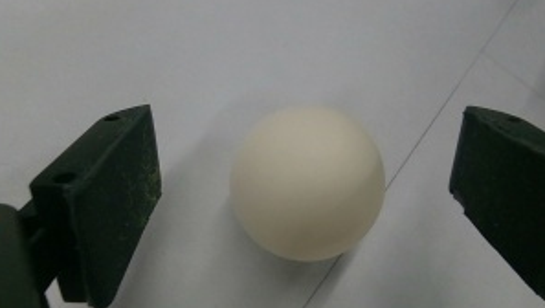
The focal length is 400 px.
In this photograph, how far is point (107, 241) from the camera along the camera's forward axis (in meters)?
0.079

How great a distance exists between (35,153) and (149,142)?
4.1 centimetres

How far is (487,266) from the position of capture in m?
0.129

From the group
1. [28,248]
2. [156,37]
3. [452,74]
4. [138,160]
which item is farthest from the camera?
[452,74]

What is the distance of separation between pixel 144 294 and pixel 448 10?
0.167m

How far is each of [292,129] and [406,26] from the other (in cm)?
10.3

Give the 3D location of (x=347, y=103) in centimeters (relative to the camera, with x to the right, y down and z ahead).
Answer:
(2.7, -1.8, 14.4)

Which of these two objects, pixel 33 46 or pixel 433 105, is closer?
pixel 33 46

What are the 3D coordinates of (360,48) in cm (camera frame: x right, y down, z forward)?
(3.4, -4.1, 15.6)

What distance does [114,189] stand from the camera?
0.266 feet

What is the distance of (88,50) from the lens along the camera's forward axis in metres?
0.131

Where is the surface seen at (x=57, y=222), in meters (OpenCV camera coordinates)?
(-0.038, 0.012, 0.070)

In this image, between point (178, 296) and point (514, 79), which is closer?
point (178, 296)

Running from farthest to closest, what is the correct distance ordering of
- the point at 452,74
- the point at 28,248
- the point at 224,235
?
the point at 452,74 → the point at 224,235 → the point at 28,248

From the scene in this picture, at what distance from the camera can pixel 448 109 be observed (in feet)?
0.503

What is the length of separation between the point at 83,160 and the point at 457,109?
0.442 feet

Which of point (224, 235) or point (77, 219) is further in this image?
point (224, 235)

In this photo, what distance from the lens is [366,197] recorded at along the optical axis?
9.3 centimetres

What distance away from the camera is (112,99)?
0.126 meters

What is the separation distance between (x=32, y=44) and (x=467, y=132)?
0.431 feet

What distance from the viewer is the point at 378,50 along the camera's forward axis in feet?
0.517

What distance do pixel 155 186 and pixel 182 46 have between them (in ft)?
0.190

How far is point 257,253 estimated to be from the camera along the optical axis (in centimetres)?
11.5
